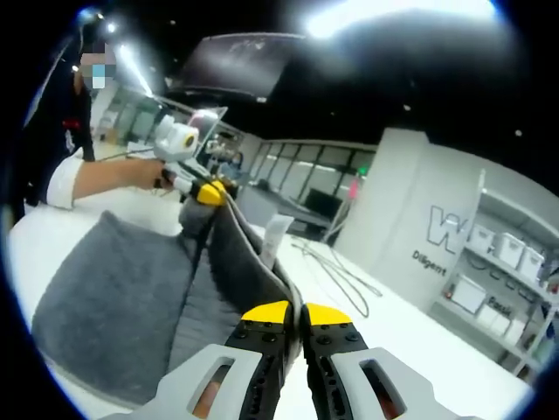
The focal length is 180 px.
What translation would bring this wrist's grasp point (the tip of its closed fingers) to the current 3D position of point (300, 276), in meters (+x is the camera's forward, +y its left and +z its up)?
(0.364, -0.017, -0.105)

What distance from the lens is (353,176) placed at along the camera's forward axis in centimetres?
379.0

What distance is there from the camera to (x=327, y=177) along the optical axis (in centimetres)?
434.2

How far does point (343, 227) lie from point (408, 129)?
1.912 metres

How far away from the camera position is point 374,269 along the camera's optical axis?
2.267 metres

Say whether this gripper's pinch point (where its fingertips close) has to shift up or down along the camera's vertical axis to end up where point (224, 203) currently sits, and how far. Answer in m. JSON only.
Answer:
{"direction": "up", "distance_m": 0.080}

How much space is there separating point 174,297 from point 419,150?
294.1cm

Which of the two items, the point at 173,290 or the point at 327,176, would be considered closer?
the point at 173,290

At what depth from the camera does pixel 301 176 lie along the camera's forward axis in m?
4.988

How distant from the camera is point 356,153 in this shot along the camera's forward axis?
380.1cm

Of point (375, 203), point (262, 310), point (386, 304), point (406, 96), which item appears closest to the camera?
point (262, 310)

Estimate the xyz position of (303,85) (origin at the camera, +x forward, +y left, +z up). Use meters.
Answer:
(2.623, -0.224, 2.305)

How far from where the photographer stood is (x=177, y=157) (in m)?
0.275

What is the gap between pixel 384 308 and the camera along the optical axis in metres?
0.486

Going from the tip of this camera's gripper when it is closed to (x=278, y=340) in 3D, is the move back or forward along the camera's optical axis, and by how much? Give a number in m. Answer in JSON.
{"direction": "back", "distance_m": 0.062}

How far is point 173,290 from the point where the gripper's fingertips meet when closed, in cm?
20.1

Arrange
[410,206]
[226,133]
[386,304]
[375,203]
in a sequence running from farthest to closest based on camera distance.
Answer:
[226,133]
[375,203]
[410,206]
[386,304]

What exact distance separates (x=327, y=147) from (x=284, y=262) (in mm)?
4557

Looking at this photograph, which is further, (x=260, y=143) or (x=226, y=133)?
(x=260, y=143)

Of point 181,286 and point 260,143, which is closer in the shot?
point 181,286

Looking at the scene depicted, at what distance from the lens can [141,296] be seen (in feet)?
0.542

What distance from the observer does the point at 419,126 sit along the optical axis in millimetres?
1968

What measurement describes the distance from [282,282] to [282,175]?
5.633m

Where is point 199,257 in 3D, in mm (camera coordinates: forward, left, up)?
(304, 165, -72)

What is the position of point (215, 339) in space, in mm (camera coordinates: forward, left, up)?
(169, 87, -141)

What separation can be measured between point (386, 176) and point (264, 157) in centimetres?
475.3

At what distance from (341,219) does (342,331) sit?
107.53 inches
